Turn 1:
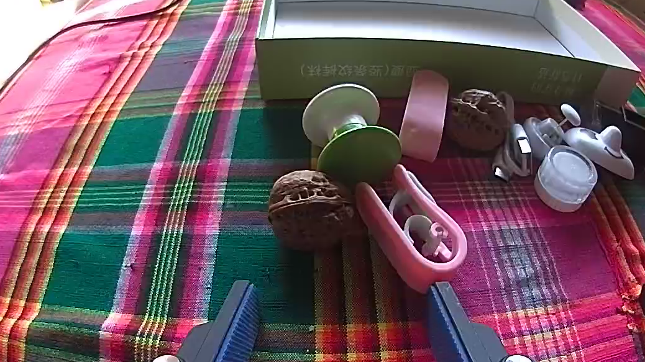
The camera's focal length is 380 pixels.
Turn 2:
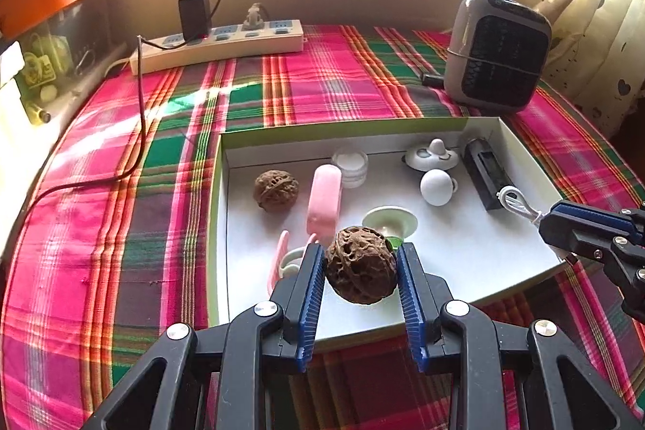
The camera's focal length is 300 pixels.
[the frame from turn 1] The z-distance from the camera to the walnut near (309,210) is 124 mm.
